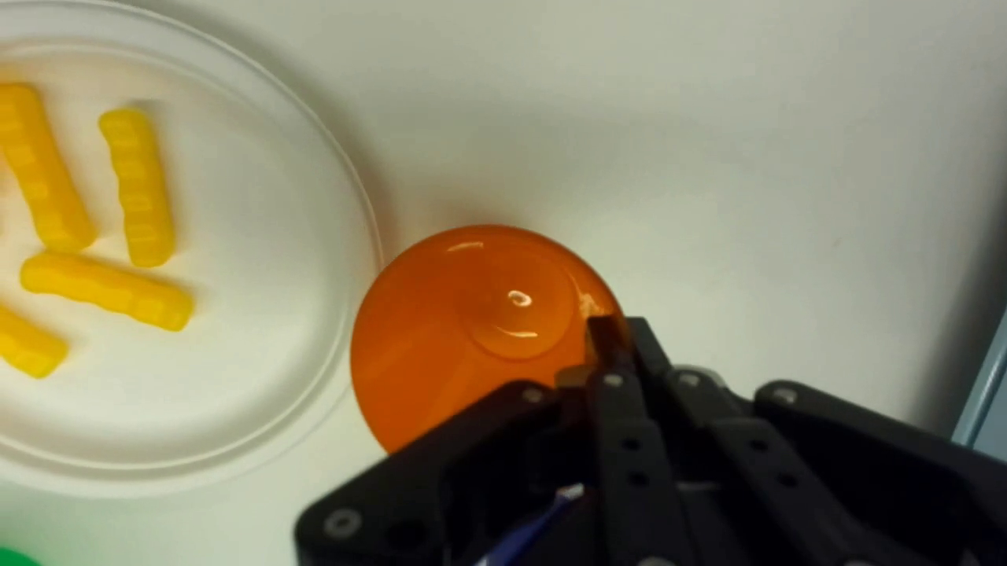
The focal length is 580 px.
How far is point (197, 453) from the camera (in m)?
0.24
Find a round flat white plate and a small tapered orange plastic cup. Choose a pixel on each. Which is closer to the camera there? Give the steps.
Round flat white plate: at (260, 330), depth ≈ 23.0 cm
Small tapered orange plastic cup: at (465, 330), depth ≈ 18.0 cm
Depths: 18.0 < 23.0
Answer: small tapered orange plastic cup
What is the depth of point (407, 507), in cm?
9.0
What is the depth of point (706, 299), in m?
0.27
